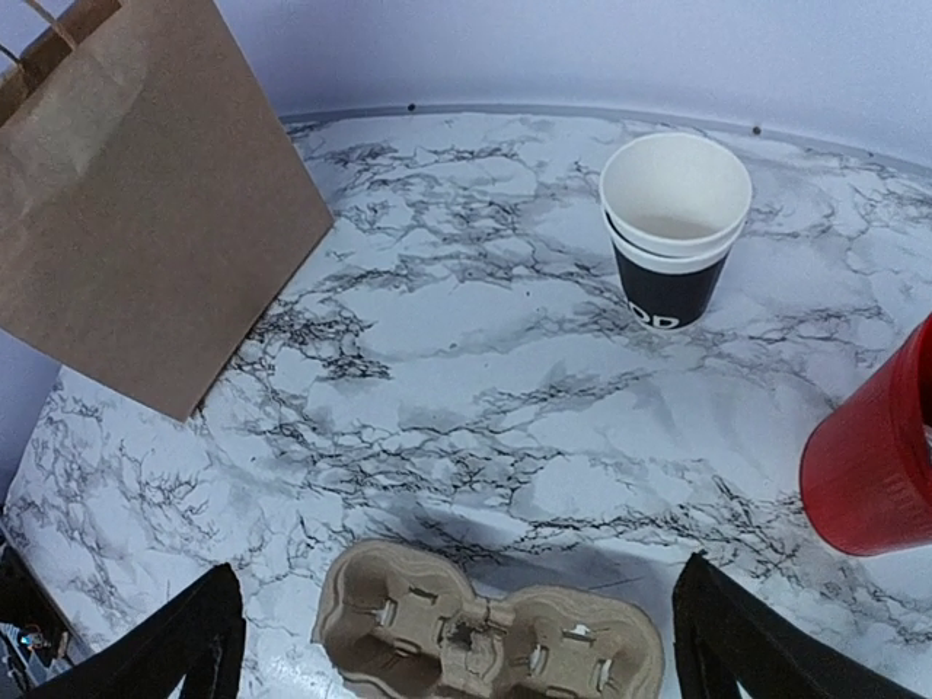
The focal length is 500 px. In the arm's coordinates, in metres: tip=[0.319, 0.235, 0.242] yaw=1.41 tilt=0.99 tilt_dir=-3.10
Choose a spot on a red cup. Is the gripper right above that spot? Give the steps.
Red cup: pixel (865, 474)
Going straight down, the gripper lands at: (556, 596)
Gap right in the picture ~ 0.169 m
Gap up in the picture ~ 0.031 m
Picture right, in the arm's axes = (cos(yaw), sin(yaw)) = (cos(1.41), sin(1.41)) = (0.160, 0.987)
Picture up, in the arm's axes = (-sin(yaw), cos(yaw)) = (-0.987, 0.160)
Move = gap right * picture right + gap up * picture up = 0.169 * (0.160, 0.987) + 0.031 * (-0.987, 0.160) = (-0.004, 0.172) m
Target = tip + move = (0.319, 0.235) + (-0.004, 0.172) = (0.315, 0.407) m
Distance to move = sqrt((-0.004)**2 + 0.172**2) = 0.172 m
Lined up (within 0.02 m)? 0.172 >= 0.02, so no
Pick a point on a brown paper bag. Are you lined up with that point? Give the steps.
Brown paper bag: pixel (163, 207)
Going straight down, the gripper lands at: (556, 596)
Gap right in the picture ~ -0.244 m
Gap up in the picture ~ 0.251 m
Picture right, in the arm's axes = (cos(yaw), sin(yaw)) = (cos(1.41), sin(1.41)) = (0.160, 0.987)
Picture up, in the arm's axes = (-sin(yaw), cos(yaw)) = (-0.987, 0.160)
Move = gap right * picture right + gap up * picture up = -0.244 * (0.160, 0.987) + 0.251 * (-0.987, 0.160) = (-0.287, -0.201) m
Target = tip + move = (0.319, 0.235) + (-0.287, -0.201) = (0.032, 0.034) m
Distance to move = sqrt((-0.287)**2 + (-0.201)**2) = 0.350 m
Lined up (within 0.02 m)? 0.350 >= 0.02, so no
